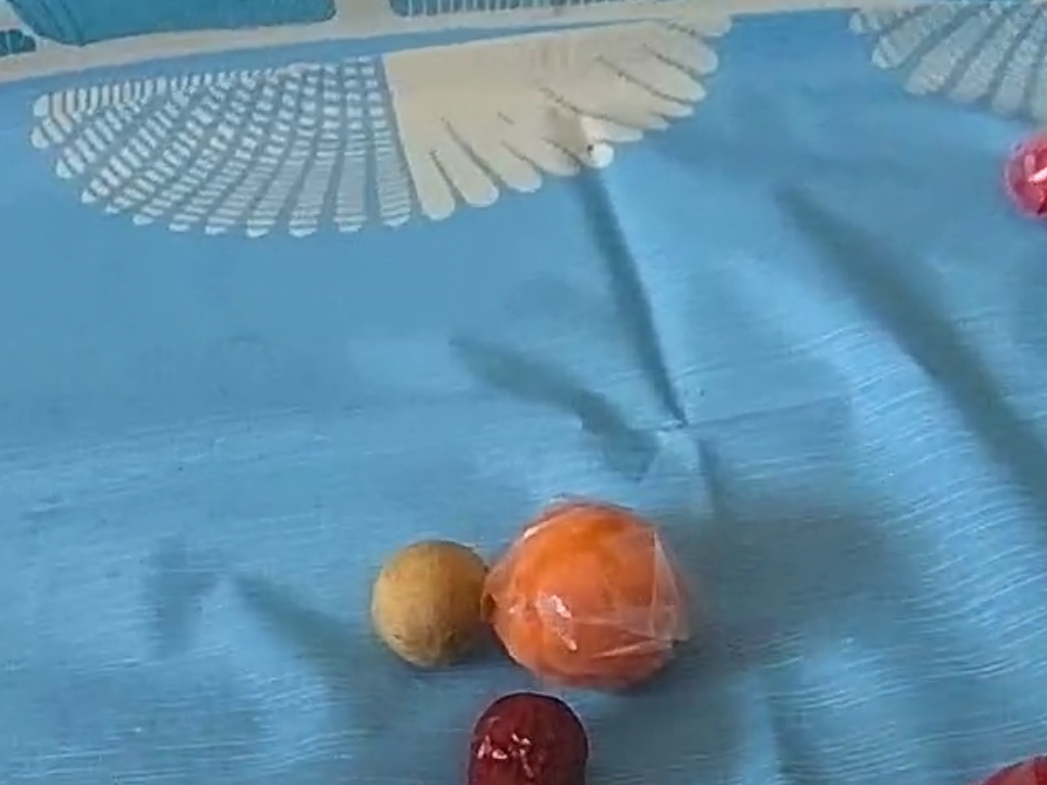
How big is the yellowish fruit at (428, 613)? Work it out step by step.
True span ≈ 2.6 cm
Edges: (428, 540), (428, 668)
Span in pixels = 668 − 540 = 128 px
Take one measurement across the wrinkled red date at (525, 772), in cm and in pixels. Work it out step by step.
True span ≈ 2.1 cm
Edges: (467, 766), (586, 779)
Span in pixels = √((586 − 467)² + (779 − 766)²) = 120 px
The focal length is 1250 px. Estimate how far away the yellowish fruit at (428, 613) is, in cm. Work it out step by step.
Distance = focal length × true span ÷ span in pixels = 1250 × 2.6 ÷ 128 = 25.4 cm
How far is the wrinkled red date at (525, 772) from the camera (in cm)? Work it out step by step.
Distance = focal length × true span ÷ span in pixels = 1250 × 2.1 ÷ 120 = 21.9 cm
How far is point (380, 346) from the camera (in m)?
0.327
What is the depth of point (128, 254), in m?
0.374
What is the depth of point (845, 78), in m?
0.411
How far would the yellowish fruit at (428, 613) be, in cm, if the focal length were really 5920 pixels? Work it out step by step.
Distance = focal length × true span ÷ span in pixels = 5920 × 2.6 ÷ 128 = 120.2 cm
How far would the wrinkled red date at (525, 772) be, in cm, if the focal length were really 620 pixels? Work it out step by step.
Distance = focal length × true span ÷ span in pixels = 620 × 2.1 ÷ 120 = 10.8 cm
